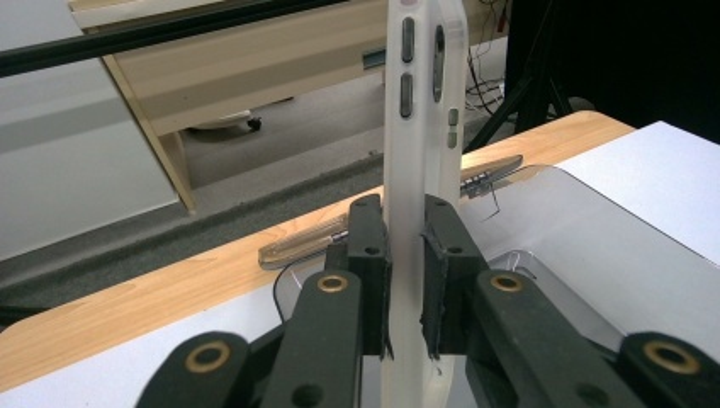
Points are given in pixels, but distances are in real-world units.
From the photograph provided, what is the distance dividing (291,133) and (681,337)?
5.599 feet

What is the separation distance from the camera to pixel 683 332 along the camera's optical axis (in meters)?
0.232

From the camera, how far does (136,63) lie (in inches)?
42.65

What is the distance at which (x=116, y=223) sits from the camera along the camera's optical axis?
4.654 ft

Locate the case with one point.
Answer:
[420, 135]

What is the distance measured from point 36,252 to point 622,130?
1778mm

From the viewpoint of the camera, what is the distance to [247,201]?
1.443 meters

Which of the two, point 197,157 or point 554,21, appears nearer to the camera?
point 554,21

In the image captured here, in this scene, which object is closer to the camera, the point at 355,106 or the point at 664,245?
the point at 664,245

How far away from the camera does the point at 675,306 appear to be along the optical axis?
23.1 centimetres

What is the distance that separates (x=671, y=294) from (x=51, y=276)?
1619 millimetres

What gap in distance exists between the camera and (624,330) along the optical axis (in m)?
0.275

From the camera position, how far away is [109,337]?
345 mm

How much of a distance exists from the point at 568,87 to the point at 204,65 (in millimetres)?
1293

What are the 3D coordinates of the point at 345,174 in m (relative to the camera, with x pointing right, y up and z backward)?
(-0.065, 0.123, -1.508)

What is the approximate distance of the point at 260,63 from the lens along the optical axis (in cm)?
124.0

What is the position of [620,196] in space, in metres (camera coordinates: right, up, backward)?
(0.276, 0.009, -0.390)

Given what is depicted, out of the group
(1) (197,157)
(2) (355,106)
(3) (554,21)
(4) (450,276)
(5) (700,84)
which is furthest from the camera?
(2) (355,106)
